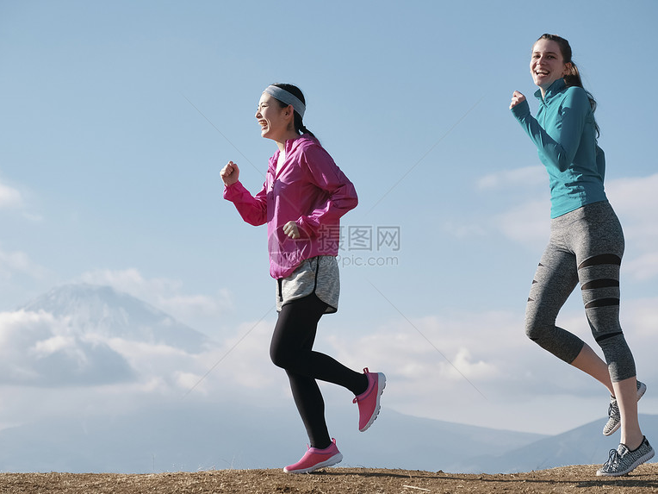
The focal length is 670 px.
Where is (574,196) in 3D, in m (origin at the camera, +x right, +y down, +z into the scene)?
(1.39, -0.29, 3.78)

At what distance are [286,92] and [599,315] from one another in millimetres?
2268

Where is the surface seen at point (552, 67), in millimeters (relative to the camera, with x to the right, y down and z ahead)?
(1353, -1085, 4029)

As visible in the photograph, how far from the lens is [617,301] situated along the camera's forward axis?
3.75 metres

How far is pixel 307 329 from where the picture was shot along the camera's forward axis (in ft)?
12.4

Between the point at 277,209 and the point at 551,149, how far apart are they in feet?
5.22

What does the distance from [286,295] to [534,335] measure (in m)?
1.48

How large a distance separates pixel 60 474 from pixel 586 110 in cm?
392

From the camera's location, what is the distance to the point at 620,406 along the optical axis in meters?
3.72

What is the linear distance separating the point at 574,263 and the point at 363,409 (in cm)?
150

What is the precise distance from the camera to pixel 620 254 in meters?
3.75

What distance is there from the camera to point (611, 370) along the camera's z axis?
373 cm

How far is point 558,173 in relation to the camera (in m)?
3.86

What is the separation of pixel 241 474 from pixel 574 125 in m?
2.75

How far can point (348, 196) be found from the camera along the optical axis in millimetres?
3792

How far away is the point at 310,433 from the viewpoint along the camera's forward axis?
3899mm

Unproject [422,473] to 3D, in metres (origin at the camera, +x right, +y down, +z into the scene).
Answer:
(0.57, 1.38, 4.06)

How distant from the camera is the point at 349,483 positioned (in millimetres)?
3570
